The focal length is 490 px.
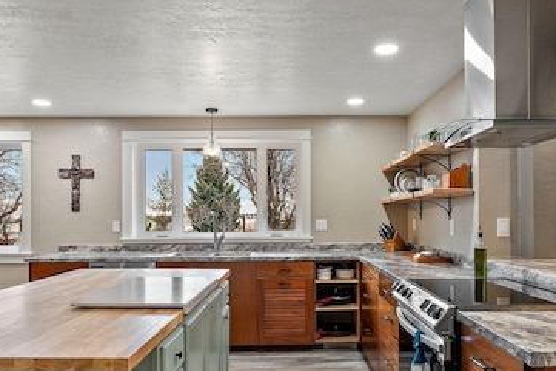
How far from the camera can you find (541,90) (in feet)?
7.31

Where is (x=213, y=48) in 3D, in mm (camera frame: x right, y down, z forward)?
(-396, -846, 3134)

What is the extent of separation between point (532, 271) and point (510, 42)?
3.63 ft

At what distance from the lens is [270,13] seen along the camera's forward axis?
8.53ft

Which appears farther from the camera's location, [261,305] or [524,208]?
[261,305]

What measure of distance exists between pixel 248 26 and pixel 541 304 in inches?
79.8

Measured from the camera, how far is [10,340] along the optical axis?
1472mm

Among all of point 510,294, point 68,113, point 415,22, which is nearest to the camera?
point 510,294

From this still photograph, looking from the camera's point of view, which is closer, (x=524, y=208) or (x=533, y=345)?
(x=533, y=345)

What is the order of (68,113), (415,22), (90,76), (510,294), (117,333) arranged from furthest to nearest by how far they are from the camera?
(68,113)
(90,76)
(415,22)
(510,294)
(117,333)

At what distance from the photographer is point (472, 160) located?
337 cm

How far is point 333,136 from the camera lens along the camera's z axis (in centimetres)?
518

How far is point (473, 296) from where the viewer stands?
204 cm

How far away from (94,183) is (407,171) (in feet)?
10.6

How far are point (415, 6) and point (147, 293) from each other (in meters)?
1.92

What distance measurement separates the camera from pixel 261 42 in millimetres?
3026

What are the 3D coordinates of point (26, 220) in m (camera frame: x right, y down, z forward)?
(-2.61, 0.38, 5.22)

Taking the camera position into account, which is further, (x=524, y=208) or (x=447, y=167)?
(x=447, y=167)

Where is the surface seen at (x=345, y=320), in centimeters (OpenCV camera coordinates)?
(64, 128, 453)

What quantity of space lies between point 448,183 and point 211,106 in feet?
7.78

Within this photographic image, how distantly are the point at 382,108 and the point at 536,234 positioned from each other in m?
2.19

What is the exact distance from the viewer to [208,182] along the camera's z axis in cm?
523

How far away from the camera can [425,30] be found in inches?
110
